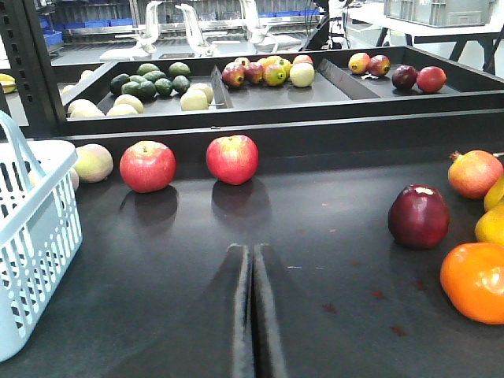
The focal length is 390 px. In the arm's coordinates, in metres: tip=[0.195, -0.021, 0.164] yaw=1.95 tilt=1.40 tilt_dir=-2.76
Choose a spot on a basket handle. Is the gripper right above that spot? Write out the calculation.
Basket handle: at (14, 135)
Where the gripper would land: below the picture
Gap right in the picture ≈ -0.238 m
Gap up in the picture ≈ 0.283 m
Picture right, in the arm's axes = (cos(yaw), sin(yaw)) = (cos(1.95), sin(1.95)) = (-0.370, 0.929)
Picture up, in the arm's axes = (-sin(yaw), cos(yaw)) = (-0.929, -0.370)
Move = gap right × picture right + gap up × picture up = -0.238 × (-0.370, 0.929) + 0.283 × (-0.929, -0.370) = (-0.175, -0.326) m
New position = tip + move = (0.195, -0.021) + (-0.175, -0.326) = (0.020, -0.347) m
Distance to move = √((-0.175)² + (-0.326)²) = 0.370 m
Lined up (within 0.02 m)? 0.370 ≥ 0.02, so no
